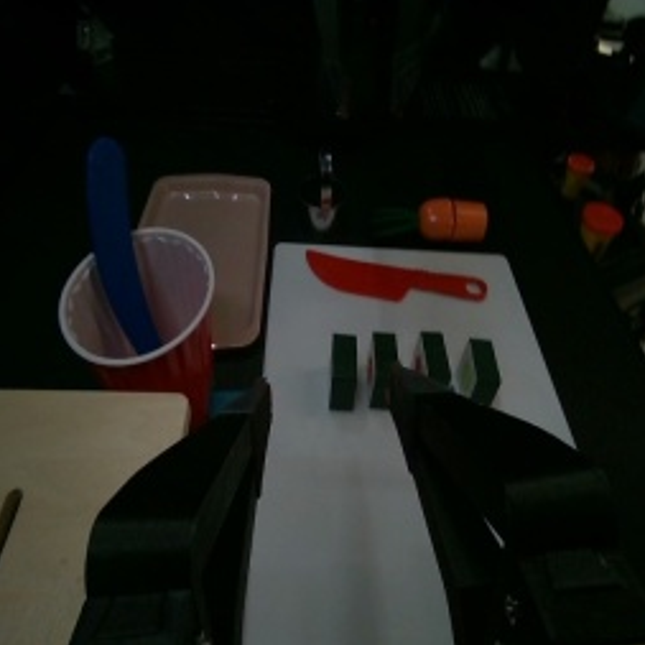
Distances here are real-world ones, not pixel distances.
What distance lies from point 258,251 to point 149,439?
0.817 ft

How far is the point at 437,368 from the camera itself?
32.8cm

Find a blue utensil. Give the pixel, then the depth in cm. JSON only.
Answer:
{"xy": [108, 223], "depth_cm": 26.4}

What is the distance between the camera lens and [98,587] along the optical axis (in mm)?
68

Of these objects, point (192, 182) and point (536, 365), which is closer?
point (536, 365)

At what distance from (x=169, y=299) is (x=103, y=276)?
6.1 centimetres

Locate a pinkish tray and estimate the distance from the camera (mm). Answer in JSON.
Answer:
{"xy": [210, 233], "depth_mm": 447}

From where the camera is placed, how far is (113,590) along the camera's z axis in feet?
0.223

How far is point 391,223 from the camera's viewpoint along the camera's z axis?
45.7cm

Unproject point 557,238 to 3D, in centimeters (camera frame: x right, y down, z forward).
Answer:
(28.1, -7.6, 47.6)

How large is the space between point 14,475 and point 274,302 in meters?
0.239

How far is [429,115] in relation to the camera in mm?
598

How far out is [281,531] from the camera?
0.928ft

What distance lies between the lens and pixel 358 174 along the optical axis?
518 mm

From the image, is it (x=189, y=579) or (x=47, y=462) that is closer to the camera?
(x=189, y=579)

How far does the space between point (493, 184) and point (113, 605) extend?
0.553m

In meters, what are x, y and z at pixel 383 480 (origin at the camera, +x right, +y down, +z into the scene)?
(0.047, 0.092, 0.307)

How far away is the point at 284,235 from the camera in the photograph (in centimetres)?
45.1

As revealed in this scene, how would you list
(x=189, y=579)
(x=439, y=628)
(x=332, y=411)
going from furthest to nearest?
(x=332, y=411) > (x=439, y=628) > (x=189, y=579)
